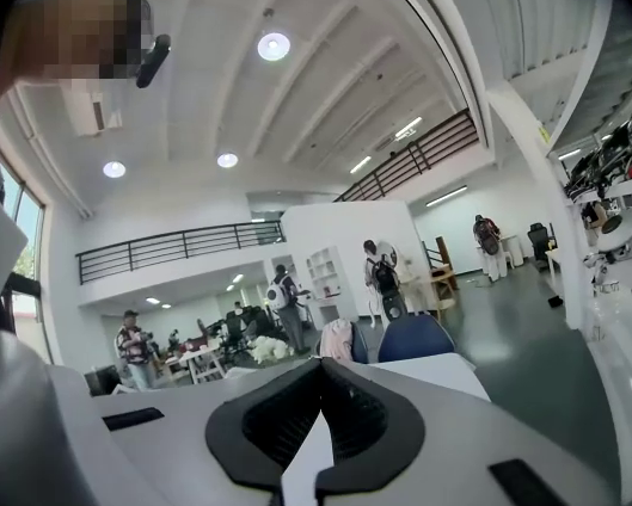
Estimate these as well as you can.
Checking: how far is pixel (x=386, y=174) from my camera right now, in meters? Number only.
4.558
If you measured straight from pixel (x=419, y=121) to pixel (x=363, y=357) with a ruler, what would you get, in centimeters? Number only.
788.7
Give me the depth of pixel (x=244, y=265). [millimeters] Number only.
4885
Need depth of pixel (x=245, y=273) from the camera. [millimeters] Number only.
5425
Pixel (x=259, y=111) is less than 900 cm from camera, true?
Yes
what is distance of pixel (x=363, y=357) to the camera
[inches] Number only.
45.1
